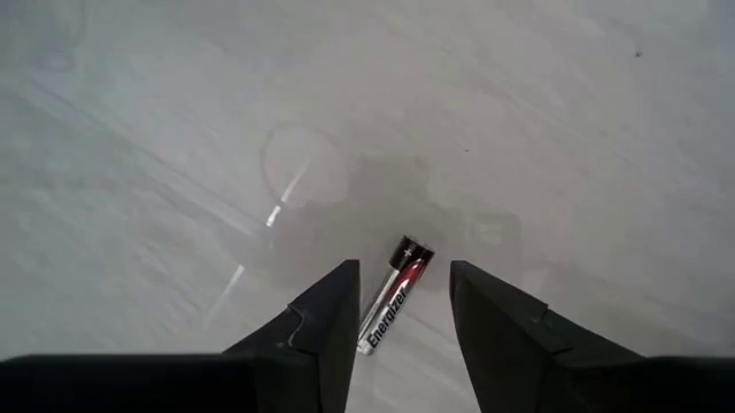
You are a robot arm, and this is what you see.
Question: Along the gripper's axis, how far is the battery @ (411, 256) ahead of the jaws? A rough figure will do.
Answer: Roughly 4 cm.

